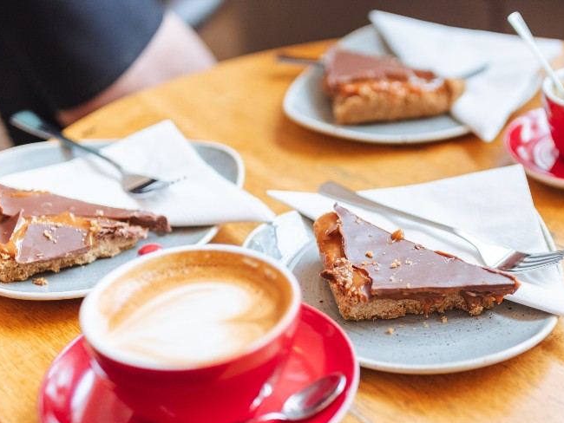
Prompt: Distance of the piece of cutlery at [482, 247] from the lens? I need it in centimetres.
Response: 72.0

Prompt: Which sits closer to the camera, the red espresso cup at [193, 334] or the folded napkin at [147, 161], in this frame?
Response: red espresso cup

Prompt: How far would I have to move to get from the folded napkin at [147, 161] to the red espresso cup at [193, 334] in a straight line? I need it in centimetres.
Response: 28.7

